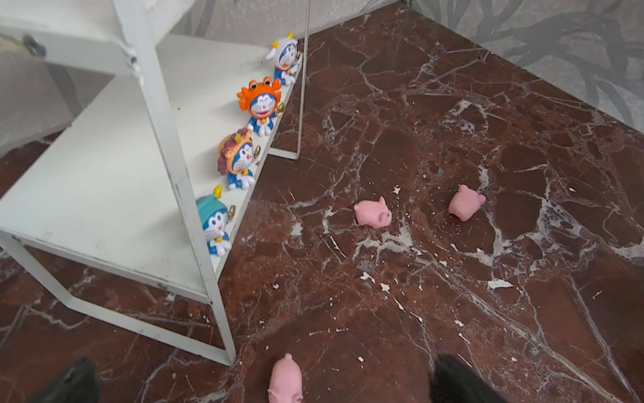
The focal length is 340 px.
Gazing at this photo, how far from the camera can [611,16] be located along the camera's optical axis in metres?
0.661

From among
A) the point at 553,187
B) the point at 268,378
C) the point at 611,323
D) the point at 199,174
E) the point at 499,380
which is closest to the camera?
the point at 199,174

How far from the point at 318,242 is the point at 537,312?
25.1 centimetres

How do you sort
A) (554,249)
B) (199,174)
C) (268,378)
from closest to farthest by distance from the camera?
(199,174) → (268,378) → (554,249)

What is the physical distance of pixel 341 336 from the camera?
0.390 meters

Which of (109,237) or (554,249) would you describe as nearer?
(109,237)

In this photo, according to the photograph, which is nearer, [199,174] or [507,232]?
[199,174]

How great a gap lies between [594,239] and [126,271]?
0.551 metres

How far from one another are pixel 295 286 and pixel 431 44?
23.09 inches

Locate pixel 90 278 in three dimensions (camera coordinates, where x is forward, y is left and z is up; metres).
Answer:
(0.384, 0.284, -0.089)

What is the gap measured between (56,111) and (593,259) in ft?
2.673

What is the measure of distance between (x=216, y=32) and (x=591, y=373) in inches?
27.82

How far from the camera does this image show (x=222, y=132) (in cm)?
31.7

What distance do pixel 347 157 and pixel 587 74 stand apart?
1.670 feet

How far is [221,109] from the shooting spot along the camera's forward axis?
334 millimetres

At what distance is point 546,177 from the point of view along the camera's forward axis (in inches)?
22.06

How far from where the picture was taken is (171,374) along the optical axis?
343 mm

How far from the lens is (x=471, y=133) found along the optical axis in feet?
1.973

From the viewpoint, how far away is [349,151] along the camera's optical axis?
0.550m

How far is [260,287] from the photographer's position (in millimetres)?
409

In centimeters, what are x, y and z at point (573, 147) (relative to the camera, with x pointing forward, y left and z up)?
(60.3, -38.1, 8.2)

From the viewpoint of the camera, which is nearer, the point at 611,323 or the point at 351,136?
the point at 611,323

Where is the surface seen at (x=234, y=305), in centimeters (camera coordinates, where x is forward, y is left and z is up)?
(39.2, 10.3, -11.1)
